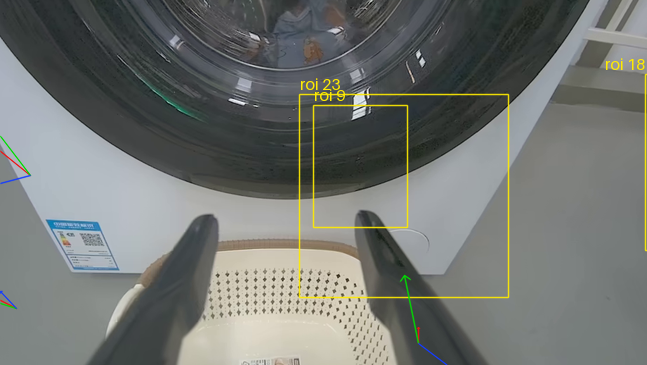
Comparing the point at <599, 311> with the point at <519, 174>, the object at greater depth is the point at <519, 174>.
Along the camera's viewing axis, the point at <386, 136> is 0.336 meters out.
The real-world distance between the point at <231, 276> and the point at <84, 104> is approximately 0.266 meters.
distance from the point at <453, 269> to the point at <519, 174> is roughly 0.404 meters
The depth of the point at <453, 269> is 0.608 meters.
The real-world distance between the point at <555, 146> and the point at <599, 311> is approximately 0.563 meters.
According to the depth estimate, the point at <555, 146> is 1.009 meters from the camera.
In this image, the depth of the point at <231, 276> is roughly 0.442 meters.
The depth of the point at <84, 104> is 0.277 meters.
